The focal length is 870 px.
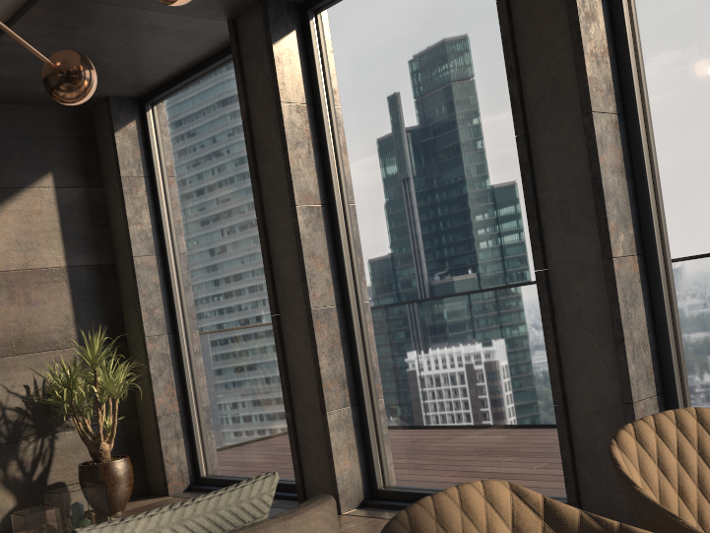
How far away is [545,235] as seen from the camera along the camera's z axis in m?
3.90

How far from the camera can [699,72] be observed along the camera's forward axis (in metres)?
3.66

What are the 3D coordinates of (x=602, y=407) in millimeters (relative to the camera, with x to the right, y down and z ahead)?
(1054, 603, 3738)

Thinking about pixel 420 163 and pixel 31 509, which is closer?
pixel 31 509

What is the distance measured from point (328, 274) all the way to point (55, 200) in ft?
8.15

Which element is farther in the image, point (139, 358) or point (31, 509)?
point (139, 358)

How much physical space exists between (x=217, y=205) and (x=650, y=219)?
321 cm

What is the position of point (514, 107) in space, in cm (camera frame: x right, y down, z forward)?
(70, -69, 394)

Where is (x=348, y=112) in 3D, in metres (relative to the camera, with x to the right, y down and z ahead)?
(-0.04, -0.88, 5.11)

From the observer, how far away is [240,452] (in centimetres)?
611

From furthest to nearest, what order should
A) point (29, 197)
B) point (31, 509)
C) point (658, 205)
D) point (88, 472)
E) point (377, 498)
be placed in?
point (29, 197) → point (88, 472) → point (377, 498) → point (658, 205) → point (31, 509)

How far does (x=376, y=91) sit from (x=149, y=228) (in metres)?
2.41

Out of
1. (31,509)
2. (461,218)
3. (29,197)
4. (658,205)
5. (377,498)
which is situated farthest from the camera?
(29,197)

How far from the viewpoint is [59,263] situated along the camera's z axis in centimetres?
635

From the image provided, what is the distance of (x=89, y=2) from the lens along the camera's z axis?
4761 millimetres

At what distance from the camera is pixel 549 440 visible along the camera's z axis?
13.9ft

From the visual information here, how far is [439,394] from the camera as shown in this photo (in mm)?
4738

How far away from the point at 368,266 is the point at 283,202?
638mm

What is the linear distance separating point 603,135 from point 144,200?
3.86m

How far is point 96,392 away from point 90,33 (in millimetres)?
2302

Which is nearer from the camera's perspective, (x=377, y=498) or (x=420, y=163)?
(x=420, y=163)

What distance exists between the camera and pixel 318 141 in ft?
17.2

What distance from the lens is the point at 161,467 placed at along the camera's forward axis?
6.41 meters
